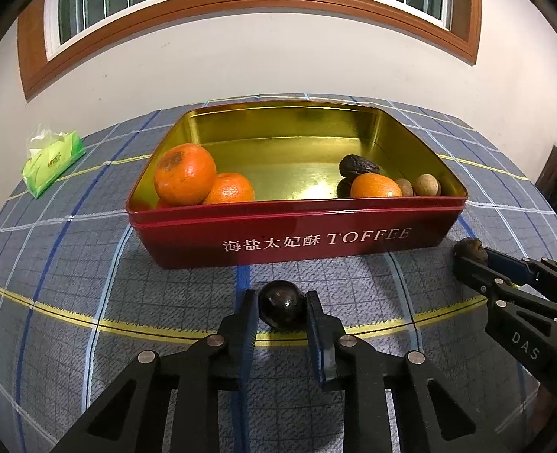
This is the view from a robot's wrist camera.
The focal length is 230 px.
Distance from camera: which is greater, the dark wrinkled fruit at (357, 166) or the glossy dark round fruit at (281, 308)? The dark wrinkled fruit
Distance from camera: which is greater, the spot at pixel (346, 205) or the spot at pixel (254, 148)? The spot at pixel (254, 148)
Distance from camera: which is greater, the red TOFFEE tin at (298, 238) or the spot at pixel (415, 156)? The spot at pixel (415, 156)
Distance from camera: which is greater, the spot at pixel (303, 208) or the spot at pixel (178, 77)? The spot at pixel (178, 77)
